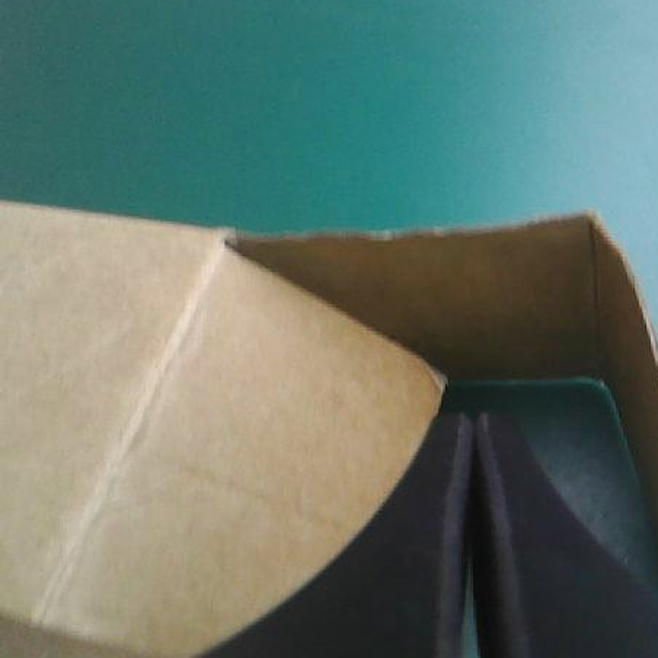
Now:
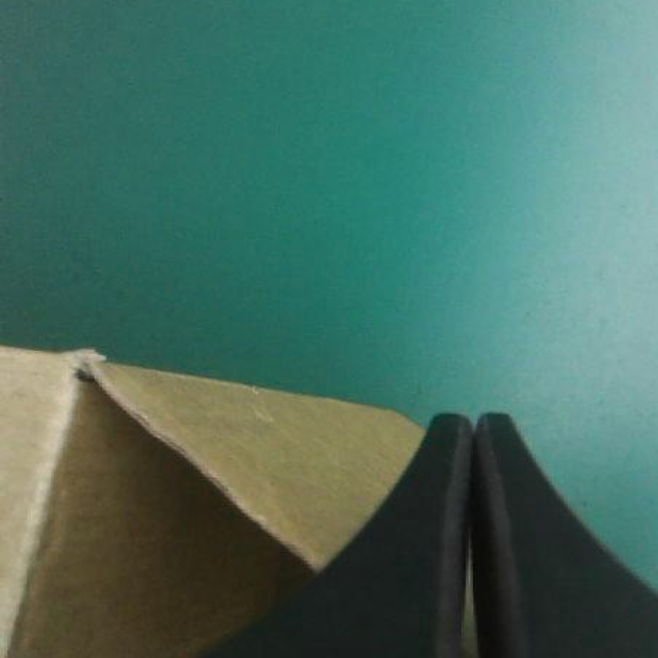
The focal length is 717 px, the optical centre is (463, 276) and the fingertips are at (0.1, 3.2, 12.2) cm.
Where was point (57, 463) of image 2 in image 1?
[204, 293]
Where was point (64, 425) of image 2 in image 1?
[212, 271]
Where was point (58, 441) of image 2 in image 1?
[207, 280]
